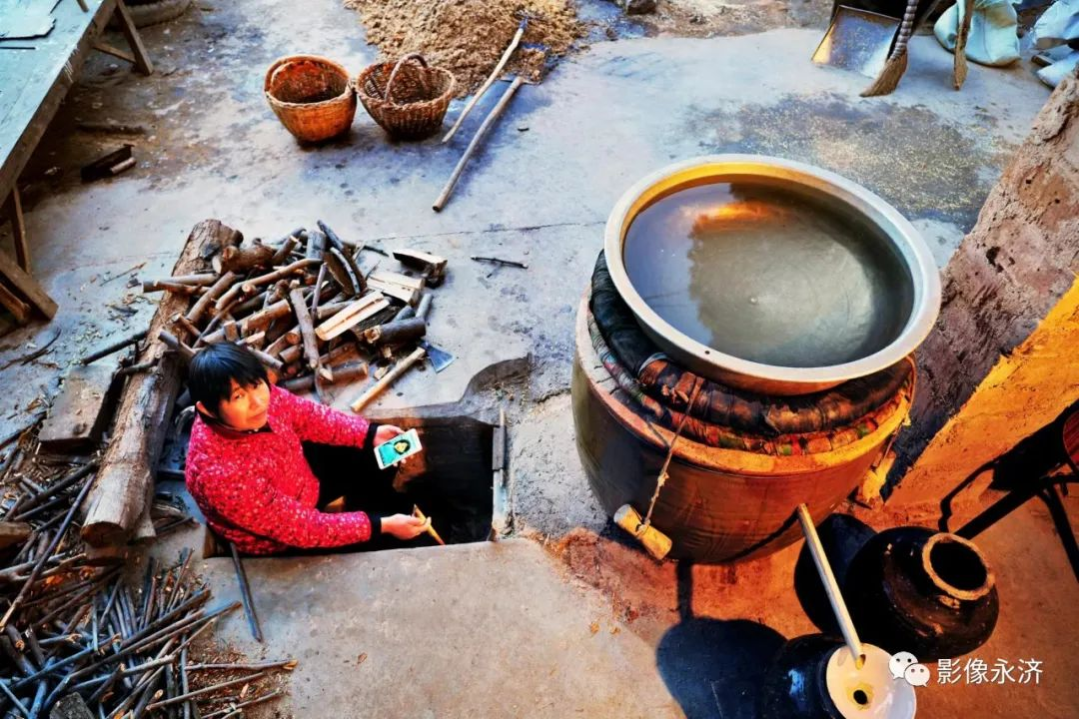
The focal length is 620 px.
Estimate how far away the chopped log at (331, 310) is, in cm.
407.0
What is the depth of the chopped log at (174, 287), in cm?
391.6
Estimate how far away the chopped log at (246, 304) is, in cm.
404.7
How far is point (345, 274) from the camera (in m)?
4.24
